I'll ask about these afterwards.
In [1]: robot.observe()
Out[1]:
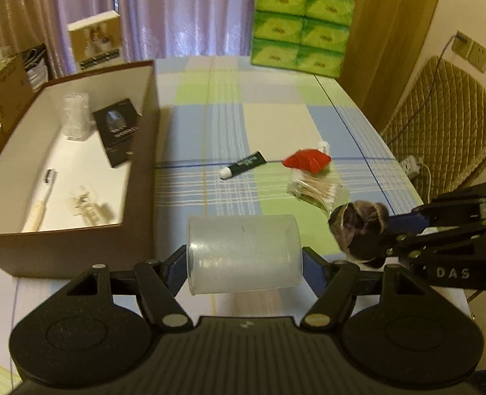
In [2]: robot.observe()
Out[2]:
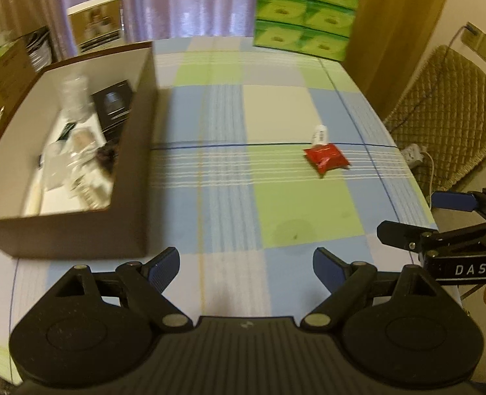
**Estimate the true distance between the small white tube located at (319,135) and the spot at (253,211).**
17.2 centimetres.

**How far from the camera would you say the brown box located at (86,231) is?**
19.2 centimetres.

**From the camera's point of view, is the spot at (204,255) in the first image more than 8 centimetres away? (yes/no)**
Yes.

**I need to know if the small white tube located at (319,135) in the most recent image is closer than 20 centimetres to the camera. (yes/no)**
No.

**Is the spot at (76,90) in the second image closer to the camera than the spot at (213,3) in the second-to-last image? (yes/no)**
Yes.

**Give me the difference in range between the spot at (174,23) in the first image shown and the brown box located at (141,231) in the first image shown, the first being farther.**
93.5 centimetres.

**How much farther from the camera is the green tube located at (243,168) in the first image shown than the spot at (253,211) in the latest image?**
5.4 centimetres.

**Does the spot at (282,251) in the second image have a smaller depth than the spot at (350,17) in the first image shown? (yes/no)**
Yes.

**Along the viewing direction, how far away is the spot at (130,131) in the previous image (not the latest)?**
34.4 centimetres.

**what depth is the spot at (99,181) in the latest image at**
31.9 centimetres.

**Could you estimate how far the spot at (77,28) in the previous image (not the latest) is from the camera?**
35.6 centimetres.

